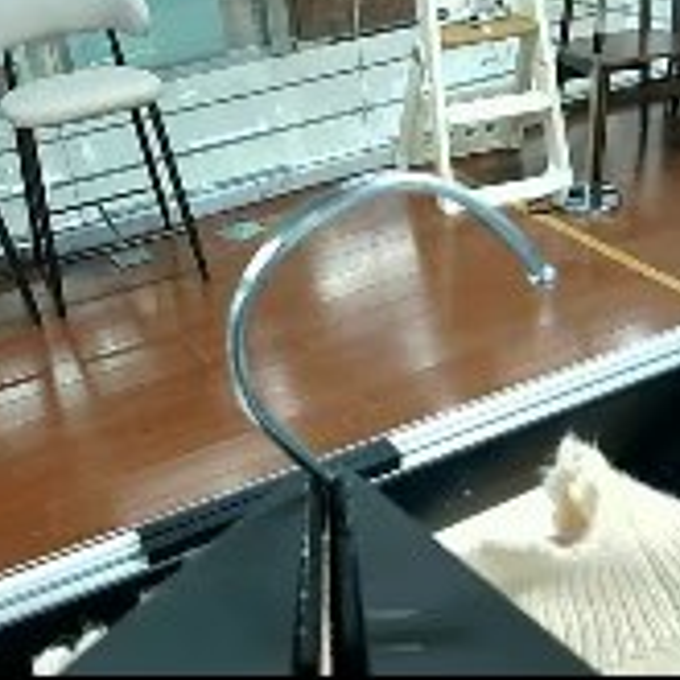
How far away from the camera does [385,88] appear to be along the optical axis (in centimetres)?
358.4

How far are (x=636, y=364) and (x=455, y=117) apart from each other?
214.6 centimetres

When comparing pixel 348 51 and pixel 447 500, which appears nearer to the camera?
pixel 447 500

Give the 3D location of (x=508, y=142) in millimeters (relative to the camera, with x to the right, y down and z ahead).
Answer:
(600, -705, 3551)

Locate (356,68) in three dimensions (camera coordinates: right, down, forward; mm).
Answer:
(58, -970, 3526)

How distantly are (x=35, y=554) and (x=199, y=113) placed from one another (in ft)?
6.303

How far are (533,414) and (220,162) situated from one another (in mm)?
2474

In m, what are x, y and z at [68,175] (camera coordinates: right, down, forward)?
(-0.862, -0.524, 3.095)

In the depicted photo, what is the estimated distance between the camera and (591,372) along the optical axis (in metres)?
1.159

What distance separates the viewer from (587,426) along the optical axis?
3.699ft

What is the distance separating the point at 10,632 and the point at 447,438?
472 millimetres

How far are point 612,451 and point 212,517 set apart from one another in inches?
18.78

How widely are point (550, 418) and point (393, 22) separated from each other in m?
2.814

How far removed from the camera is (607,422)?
1.139 metres

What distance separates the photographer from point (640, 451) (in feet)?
3.806

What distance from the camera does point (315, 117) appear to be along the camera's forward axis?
3.491 metres

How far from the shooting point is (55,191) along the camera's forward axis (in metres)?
3.099

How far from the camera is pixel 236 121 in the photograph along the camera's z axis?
133.74 inches

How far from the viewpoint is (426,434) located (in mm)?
1048
